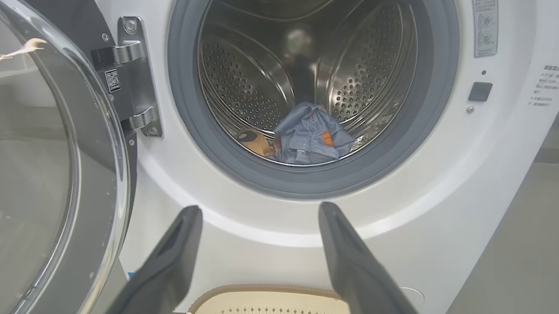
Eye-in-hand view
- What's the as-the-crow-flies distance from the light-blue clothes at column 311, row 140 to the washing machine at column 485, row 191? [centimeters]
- It's about 24.8 cm.
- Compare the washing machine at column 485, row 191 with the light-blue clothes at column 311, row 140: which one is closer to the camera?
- Looks like the washing machine.
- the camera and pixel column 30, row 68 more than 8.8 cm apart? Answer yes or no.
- yes
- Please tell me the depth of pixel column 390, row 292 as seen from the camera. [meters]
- It's about 0.064 m away.
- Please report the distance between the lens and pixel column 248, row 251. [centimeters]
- Estimated at 44.0 cm.
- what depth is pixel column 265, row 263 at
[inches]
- Looks like 17.7 in.
